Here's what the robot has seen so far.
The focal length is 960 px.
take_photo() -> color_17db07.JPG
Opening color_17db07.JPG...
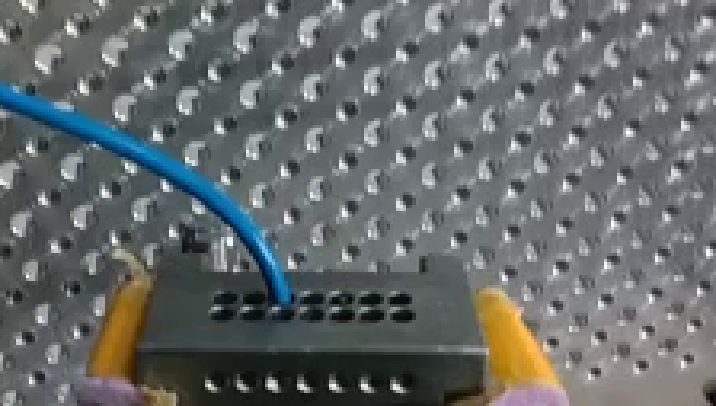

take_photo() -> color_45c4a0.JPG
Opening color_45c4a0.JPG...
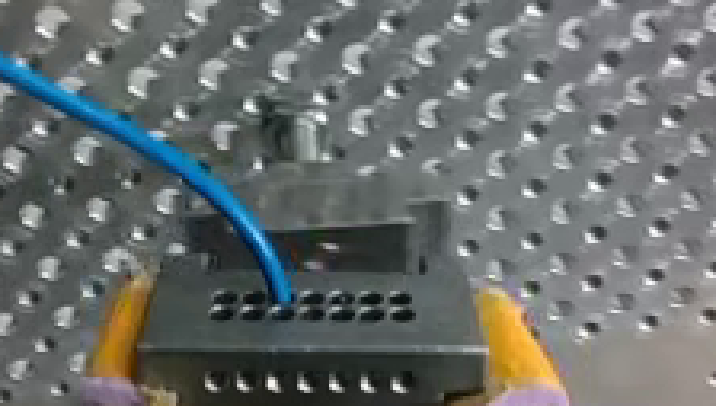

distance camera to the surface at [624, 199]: 0.303 m
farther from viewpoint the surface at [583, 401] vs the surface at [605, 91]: the surface at [583, 401]
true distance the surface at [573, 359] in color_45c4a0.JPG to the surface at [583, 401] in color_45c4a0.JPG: 0.021 m
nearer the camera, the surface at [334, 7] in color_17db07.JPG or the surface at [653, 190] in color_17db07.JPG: the surface at [334, 7] in color_17db07.JPG
